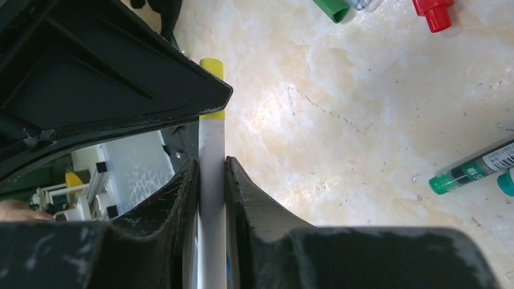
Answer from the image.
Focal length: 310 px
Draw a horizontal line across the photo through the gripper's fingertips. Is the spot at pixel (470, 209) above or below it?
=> below
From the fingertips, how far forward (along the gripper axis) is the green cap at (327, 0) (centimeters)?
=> ~11 centimeters
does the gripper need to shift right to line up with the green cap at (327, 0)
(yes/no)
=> yes
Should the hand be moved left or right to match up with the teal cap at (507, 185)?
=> right
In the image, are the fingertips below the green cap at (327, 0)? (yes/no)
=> yes
